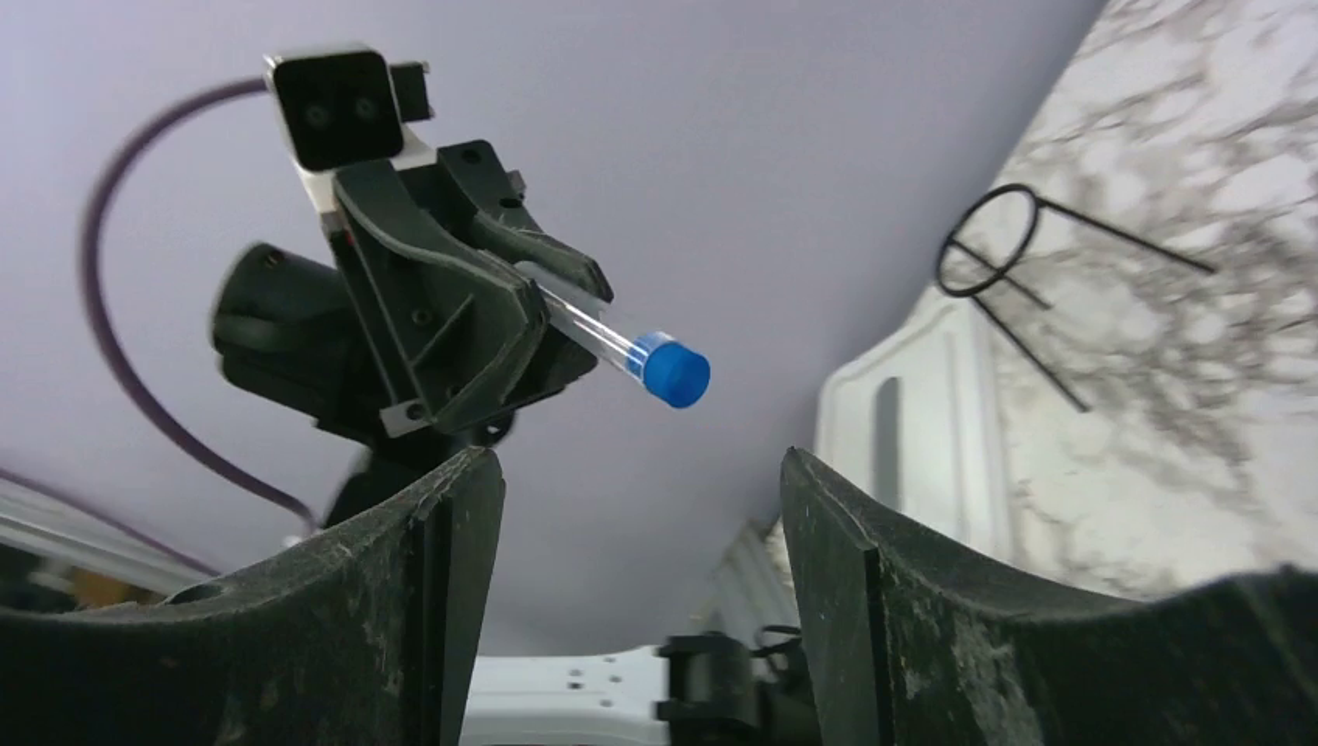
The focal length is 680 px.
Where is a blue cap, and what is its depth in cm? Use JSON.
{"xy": [675, 376], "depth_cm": 14.2}
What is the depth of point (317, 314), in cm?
28.1
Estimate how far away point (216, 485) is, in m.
0.688
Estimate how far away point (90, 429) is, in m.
0.653
